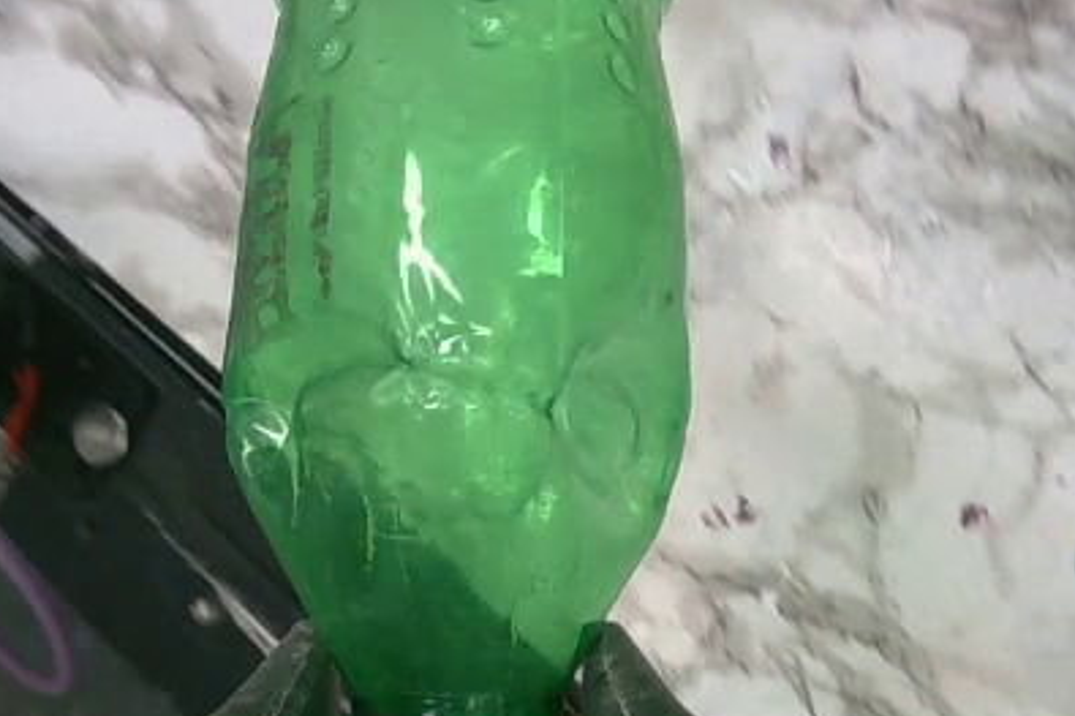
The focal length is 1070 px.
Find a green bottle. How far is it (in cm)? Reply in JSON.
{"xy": [458, 358], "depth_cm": 11.5}
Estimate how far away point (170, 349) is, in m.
0.502
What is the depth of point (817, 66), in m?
0.392
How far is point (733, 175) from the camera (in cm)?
40.3
